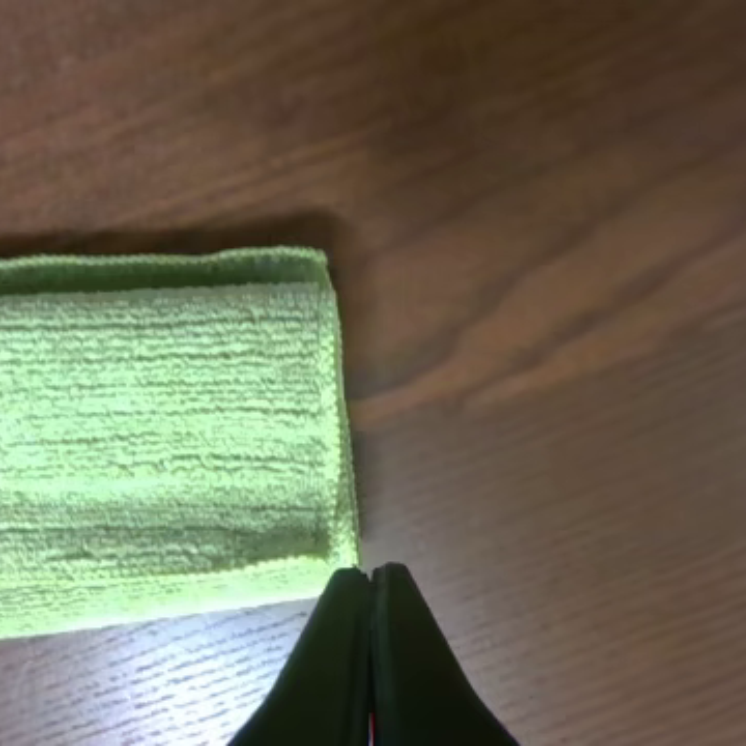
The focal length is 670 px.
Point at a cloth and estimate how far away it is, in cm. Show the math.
Location: (27, 438)
Opposite edges: (8, 261), (33, 633)
Span in the image = sqrt((33 - 8)^2 + (633 - 261)^2) = 373 px
Real span ≈ 11.1 cm
Distance = focal length * real span / span in the image = 670 * 11.1 / 373 = 19.9 cm
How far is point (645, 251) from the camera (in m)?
0.201
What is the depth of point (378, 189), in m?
0.197
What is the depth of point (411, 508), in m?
0.207
